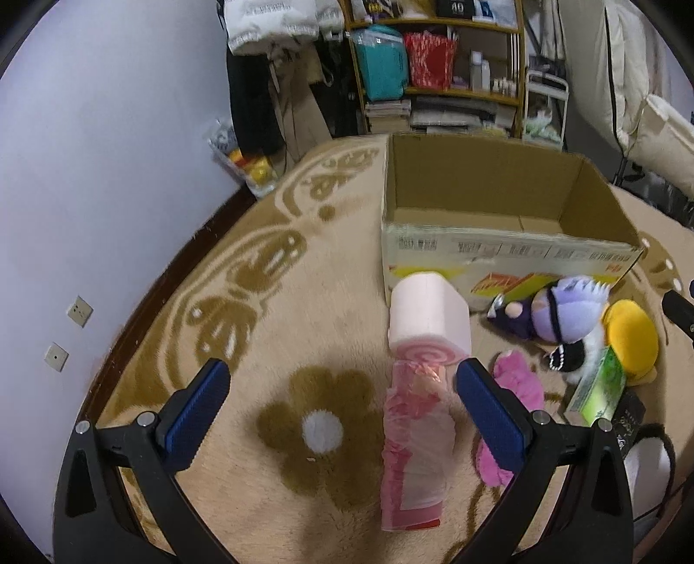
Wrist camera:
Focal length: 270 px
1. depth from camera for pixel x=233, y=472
The depth is 16.9 cm.
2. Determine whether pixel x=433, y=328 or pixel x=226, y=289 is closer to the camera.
The closer one is pixel x=433, y=328.
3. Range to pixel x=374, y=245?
I'd say 30.2 cm.
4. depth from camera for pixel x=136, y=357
It's about 27.0 cm away.
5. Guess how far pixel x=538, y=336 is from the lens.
Pixel x=538, y=336 sits about 17.6 cm away.
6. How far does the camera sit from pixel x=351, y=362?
I'd say 22.7 cm.
